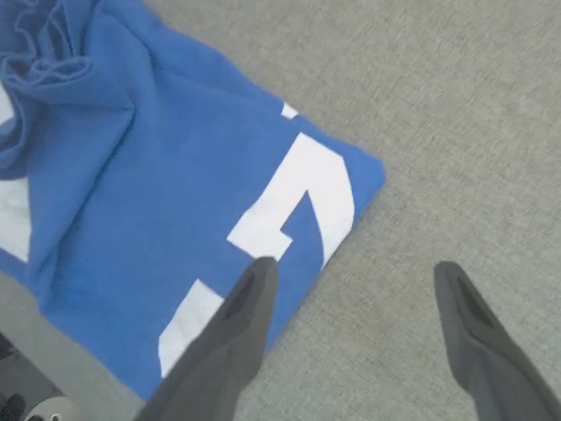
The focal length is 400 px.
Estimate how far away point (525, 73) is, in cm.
19.5
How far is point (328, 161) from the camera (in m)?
0.170
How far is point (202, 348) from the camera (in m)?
0.078
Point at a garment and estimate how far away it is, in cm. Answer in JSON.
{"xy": [135, 173], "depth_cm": 17.4}
